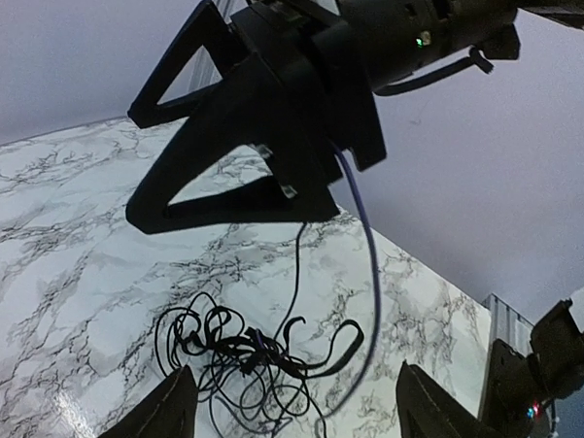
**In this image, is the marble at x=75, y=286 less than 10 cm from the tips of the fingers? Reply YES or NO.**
NO

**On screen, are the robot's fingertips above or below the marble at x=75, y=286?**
below

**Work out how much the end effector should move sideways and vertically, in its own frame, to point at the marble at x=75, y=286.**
20.4 cm left / 7.9 cm down

